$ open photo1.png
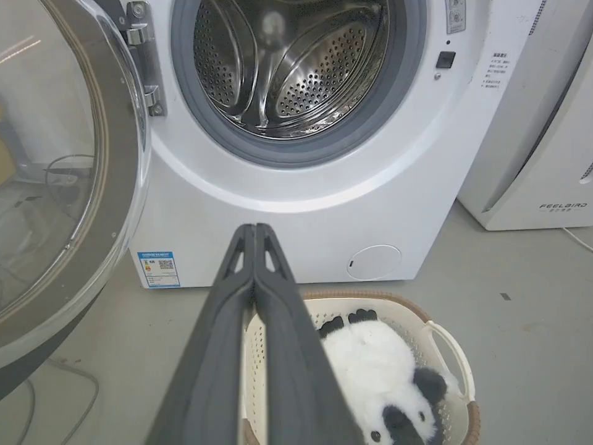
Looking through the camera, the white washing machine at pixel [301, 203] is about 55.1 cm away.
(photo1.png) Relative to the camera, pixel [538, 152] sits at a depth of 74.9 cm.
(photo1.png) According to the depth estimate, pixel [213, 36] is 64.4 cm from the camera.
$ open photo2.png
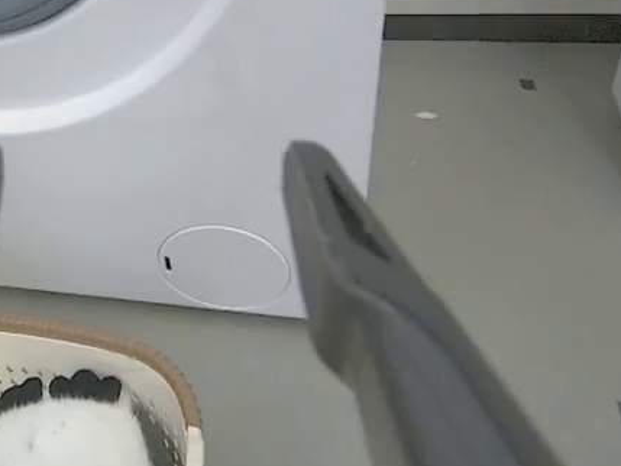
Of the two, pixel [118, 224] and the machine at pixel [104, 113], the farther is pixel [118, 224].
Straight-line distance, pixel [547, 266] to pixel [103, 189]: 44.3 cm.
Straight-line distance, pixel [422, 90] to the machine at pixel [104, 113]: 55.5 cm.
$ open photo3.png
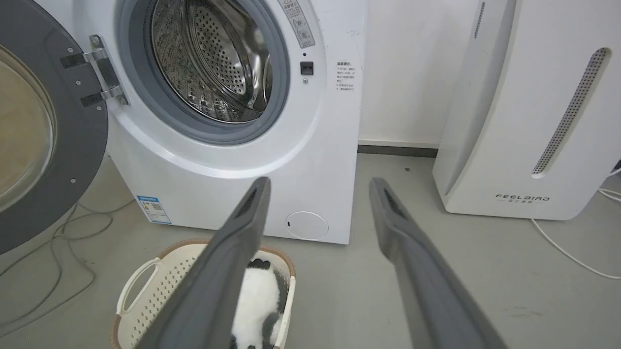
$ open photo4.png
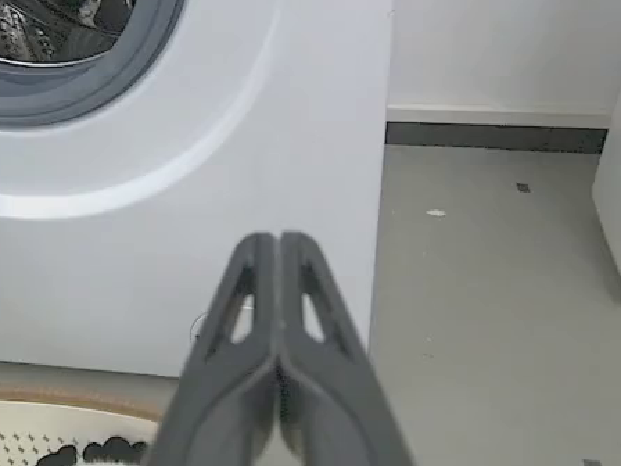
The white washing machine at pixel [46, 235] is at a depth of 58.5 cm.
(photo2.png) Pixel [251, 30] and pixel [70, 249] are 29.1 cm apart.
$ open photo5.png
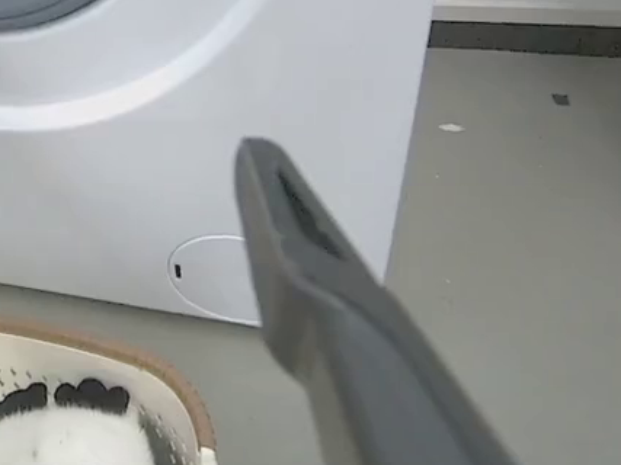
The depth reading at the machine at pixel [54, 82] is 49.9 cm.
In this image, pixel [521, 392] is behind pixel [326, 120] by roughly 19.9 cm.
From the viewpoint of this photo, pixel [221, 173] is 53.3 cm away.
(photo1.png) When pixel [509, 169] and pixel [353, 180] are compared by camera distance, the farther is pixel [509, 169].
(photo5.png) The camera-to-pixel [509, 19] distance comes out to 98.9 cm.
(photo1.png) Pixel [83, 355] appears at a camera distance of 53.7 cm.
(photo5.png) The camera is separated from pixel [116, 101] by 49.8 cm.
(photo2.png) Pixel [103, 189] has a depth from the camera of 56.7 cm.
